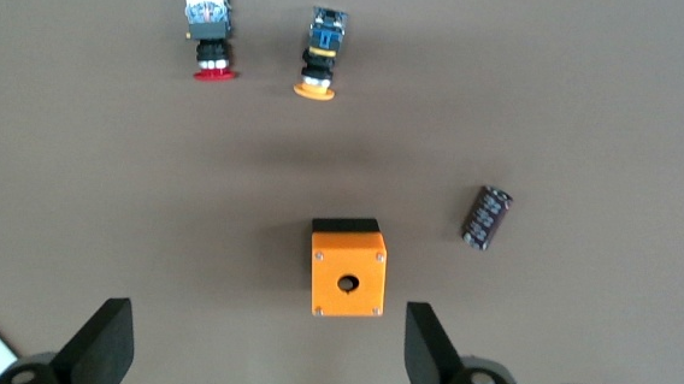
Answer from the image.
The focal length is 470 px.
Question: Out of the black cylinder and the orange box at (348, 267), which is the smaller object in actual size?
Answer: The black cylinder

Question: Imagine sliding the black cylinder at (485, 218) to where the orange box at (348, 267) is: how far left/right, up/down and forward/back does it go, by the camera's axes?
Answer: 14.4 centimetres left / 4.4 centimetres down / 2.5 centimetres back

